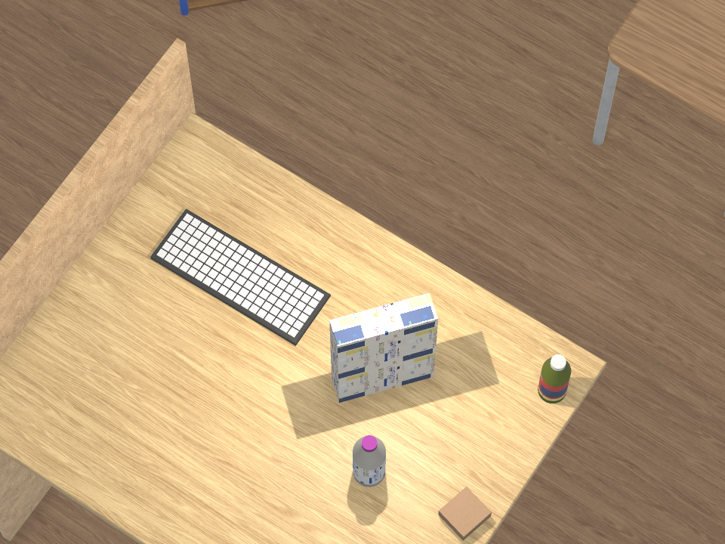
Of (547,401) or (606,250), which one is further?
(606,250)

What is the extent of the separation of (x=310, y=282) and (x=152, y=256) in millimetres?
329

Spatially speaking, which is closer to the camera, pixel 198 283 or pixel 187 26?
pixel 198 283

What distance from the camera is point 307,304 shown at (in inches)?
181.73

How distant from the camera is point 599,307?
217.58 inches

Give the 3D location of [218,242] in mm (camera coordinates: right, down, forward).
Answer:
(-297, -60, 4669)

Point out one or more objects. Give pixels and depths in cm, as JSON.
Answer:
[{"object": "box", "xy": [383, 347], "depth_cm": 433.7}]

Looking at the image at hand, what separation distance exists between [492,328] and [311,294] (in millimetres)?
375

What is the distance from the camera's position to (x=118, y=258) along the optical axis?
4.672 metres

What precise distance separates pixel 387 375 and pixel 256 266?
38.1cm

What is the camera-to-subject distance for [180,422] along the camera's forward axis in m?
4.529

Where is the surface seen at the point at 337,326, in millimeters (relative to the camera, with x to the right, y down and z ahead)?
(-48, 102, 4275)

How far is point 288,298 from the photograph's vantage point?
15.149ft

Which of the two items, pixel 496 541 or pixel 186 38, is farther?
pixel 186 38

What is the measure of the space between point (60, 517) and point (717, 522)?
154.2cm

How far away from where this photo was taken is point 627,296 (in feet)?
18.171

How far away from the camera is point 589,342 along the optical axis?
5490mm

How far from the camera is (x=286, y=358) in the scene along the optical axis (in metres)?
4.584
